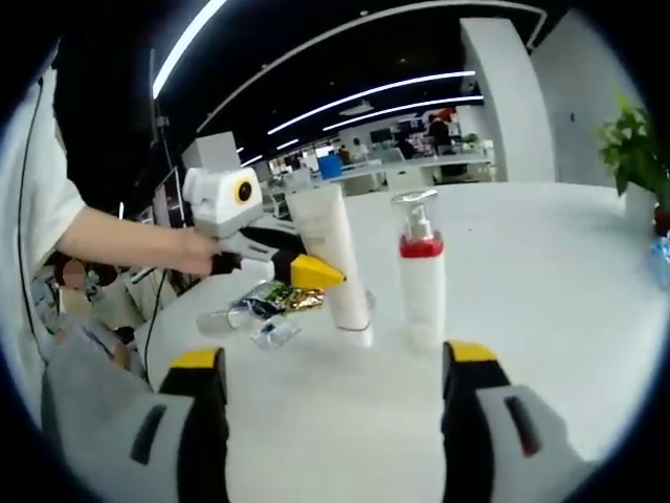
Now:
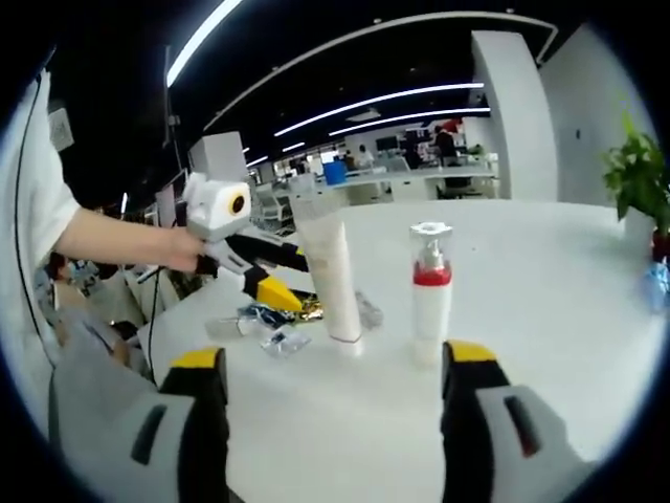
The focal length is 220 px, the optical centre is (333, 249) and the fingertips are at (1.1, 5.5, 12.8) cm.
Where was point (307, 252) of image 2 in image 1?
[302, 230]
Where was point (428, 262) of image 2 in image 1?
[415, 232]
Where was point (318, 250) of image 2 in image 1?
[314, 226]
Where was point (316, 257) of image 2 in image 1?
[312, 234]
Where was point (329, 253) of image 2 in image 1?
[326, 228]
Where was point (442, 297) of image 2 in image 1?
[433, 270]
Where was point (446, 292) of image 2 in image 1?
[438, 265]
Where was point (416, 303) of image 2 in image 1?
[404, 279]
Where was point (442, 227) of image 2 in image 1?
[428, 192]
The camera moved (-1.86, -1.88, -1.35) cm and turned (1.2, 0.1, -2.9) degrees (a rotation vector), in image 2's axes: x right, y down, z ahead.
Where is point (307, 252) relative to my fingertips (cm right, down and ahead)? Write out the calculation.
Match in image 1: (302, 230)
Lens distortion: small
With the camera's turn undone = (302, 230) rotated by (-1.2, -0.1, 2.9) degrees = (303, 233)
Shift in y = 233 − 252 = -19 px
Pixels from centre = 233 − 249 = -16 px
Depth = (focal length × move down − pixels from centre × move ahead) ÷ shift = (220 × (-1.88) − (-16) × (-1.35)) ÷ (-19) = (-413.6 − 21.6) ÷ (-19) = -435.2 ÷ (-19) = 22.9 cm
Right of the camera = (x − centre x) × depth ÷ focal length = (307 − 333) × 22.9 ÷ 220 = -2.7 cm
Down from the camera = (y − centre y) × depth ÷ focal length = (252 − 249) × 22.9 ÷ 220 = 0.3 cm
Offset = (right, down, depth) − fingertips = (-2.7, 0.3, 22.9) − (1.1, 5.5, 12.8) = (-3.8, -5.2, 10.1) cm
Between the fingers? no
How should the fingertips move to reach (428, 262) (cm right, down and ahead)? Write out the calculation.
Match in image 1: (415, 232)
Lens distortion: too large to triangulate
Depth by eye ≈ 18.3 cm
Right of the camera ≈ 8.5 cm
Down from the camera ≈ 1.1 cm
Offset = (right, down, depth) − fingertips = (8.5, 1.1, 18.3) − (1.1, 5.5, 12.8) = (7.4, -4.4, 5.5) cm
Between the fingers? no
